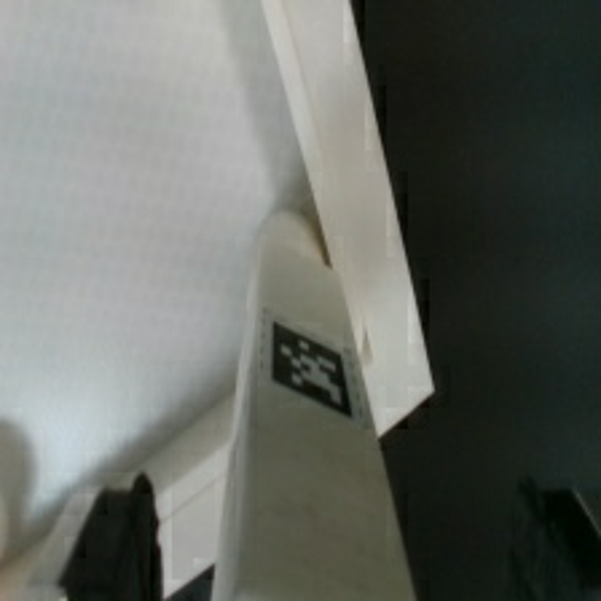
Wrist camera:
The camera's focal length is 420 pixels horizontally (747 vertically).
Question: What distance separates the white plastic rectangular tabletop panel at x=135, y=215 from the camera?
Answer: 18.1 cm.

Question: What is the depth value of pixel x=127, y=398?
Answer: 19.8 cm.

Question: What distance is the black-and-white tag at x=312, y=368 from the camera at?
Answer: 10.9 cm.

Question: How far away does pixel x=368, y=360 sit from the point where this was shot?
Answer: 17.5 cm.

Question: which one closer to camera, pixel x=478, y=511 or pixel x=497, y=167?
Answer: Pixel x=497, y=167.

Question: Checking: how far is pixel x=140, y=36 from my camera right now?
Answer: 16.8 cm.

